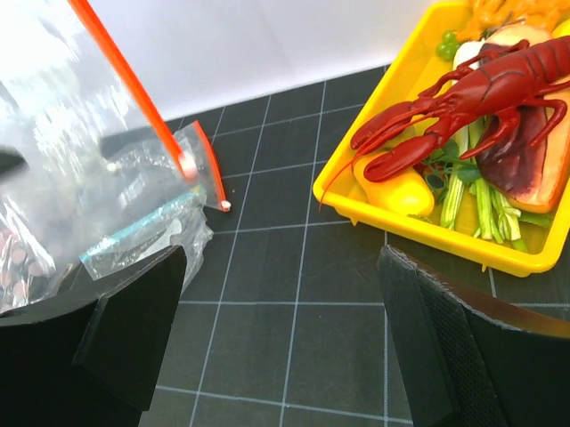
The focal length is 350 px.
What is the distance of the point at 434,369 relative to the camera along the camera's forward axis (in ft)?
0.308

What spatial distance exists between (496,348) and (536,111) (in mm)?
358

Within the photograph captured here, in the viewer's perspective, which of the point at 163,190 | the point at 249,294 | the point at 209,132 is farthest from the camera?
the point at 209,132

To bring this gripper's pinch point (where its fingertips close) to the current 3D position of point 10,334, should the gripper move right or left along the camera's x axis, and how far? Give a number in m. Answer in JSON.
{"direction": "left", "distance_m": 0.042}

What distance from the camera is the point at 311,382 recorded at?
0.360m

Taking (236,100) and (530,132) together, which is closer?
(530,132)

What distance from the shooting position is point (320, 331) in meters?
0.385

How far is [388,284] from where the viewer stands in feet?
0.443

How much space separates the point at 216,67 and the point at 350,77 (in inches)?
9.89

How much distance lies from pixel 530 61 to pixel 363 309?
0.967 ft

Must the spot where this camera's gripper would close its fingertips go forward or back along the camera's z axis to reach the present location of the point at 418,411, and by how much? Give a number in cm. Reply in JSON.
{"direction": "back", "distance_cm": 4.5}

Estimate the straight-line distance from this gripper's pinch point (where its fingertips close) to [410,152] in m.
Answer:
0.264

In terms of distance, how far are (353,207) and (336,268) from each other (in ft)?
0.267

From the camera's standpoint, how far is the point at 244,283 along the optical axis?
1.505ft

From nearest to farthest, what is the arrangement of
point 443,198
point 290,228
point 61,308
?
point 61,308, point 443,198, point 290,228

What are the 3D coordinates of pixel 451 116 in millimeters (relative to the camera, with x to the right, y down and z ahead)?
(171, -100, 357)

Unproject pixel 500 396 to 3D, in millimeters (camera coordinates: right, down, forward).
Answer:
(41, 35, 66)

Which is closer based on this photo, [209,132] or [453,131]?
[453,131]

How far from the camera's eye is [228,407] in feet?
1.245

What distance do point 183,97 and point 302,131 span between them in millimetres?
309

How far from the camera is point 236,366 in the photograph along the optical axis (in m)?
0.402

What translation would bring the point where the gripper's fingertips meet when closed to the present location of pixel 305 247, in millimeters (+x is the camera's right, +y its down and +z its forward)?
(28, 27, 301)

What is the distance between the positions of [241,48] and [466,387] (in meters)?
0.642

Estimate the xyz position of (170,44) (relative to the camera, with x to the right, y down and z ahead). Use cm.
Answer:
(-21.0, -30.7, 62.8)

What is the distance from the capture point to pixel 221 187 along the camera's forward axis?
22.22 inches

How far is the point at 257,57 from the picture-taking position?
624mm

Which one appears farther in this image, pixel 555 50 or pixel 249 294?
pixel 249 294
